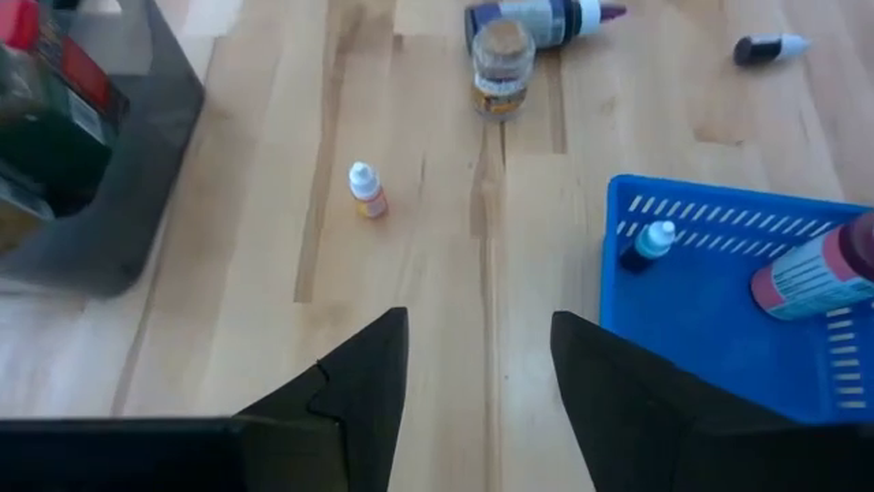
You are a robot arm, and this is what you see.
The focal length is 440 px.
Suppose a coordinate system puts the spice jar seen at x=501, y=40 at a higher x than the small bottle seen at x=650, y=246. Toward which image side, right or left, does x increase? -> left
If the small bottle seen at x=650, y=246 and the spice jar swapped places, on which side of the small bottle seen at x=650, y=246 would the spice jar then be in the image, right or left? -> right
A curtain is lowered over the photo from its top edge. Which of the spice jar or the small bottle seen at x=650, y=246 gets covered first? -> the spice jar
